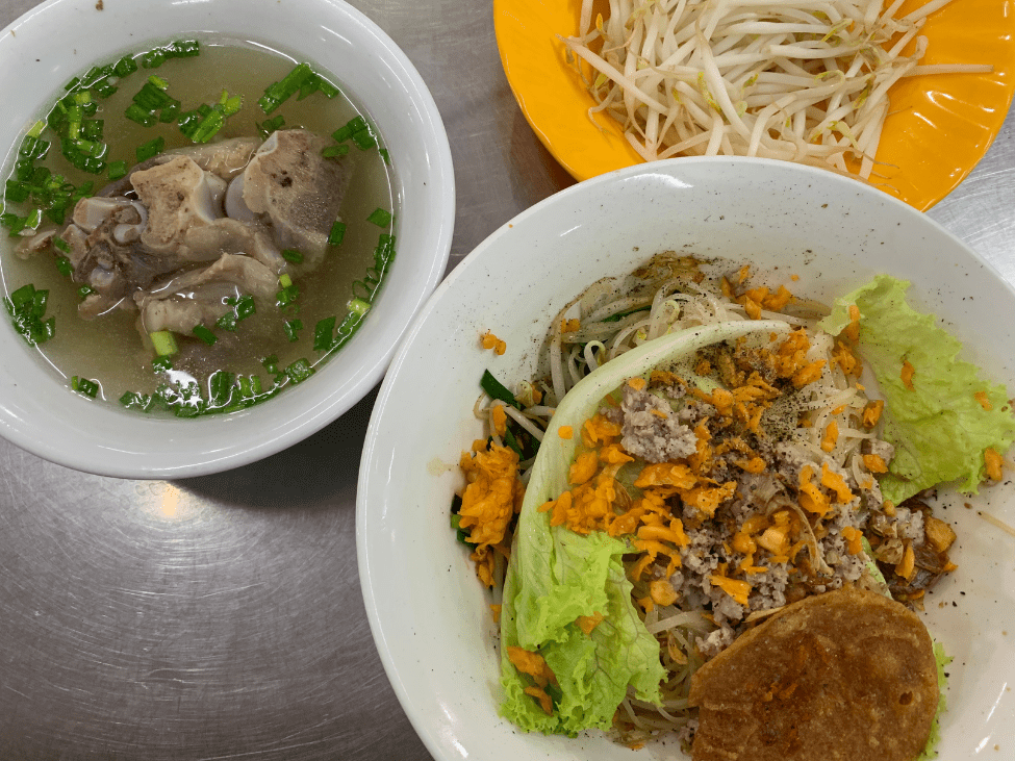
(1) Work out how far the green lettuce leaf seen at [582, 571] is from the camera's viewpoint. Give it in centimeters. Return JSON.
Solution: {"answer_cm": 21.4}
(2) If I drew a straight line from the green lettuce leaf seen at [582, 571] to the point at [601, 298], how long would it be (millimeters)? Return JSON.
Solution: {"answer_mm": 93}
